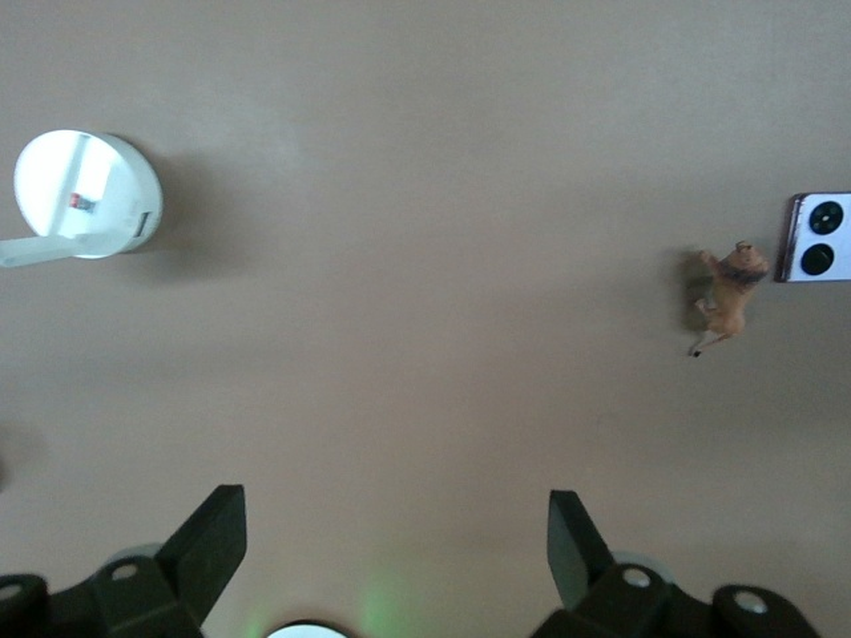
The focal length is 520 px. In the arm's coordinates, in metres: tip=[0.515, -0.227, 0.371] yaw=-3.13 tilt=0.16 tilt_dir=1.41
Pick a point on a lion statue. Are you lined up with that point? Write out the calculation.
Lion statue: at (725, 295)
Spot straight below the gripper: (429, 294)
Error right in the picture ≈ 0.278 m
Error up in the picture ≈ 0.004 m
Picture right, in the arm's axes = (cos(yaw), sin(yaw)) = (cos(-3.13), sin(-3.13)) = (-1.000, -0.012)
Picture up, in the arm's axes = (-sin(yaw), cos(yaw)) = (0.012, -1.000)
Move = error right * picture right + error up * picture up = 0.278 * (-1.000, -0.012) + 0.004 * (0.012, -1.000) = (-0.278, -0.007) m
New position = tip + move = (0.515, -0.227) + (-0.278, -0.007) = (0.237, -0.234) m
Distance to move = sqrt((-0.278)^2 + (-0.007)^2) = 0.278 m
Lined up (within 0.02 m)? 0.278 >= 0.02, so no
